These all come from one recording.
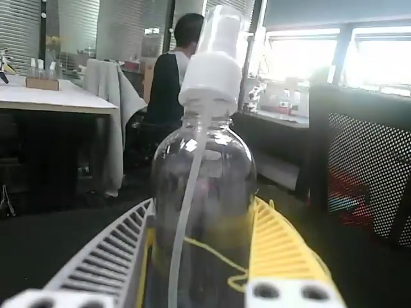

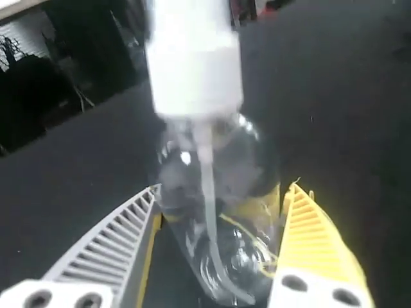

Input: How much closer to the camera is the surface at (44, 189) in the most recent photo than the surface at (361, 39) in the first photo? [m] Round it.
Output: 1.8 m
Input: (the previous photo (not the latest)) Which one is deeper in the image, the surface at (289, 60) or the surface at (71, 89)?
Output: the surface at (289, 60)
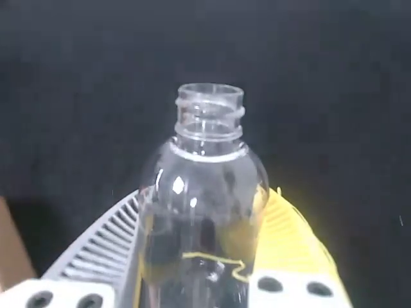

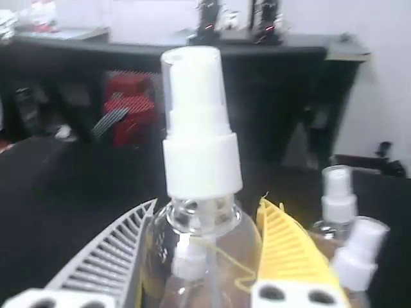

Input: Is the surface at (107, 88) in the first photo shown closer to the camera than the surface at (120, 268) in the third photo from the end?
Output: no
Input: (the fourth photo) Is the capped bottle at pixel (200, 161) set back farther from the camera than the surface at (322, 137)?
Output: no
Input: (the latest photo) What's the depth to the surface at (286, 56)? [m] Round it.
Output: about 0.4 m
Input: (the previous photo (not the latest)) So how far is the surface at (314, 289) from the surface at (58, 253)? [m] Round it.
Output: about 0.2 m
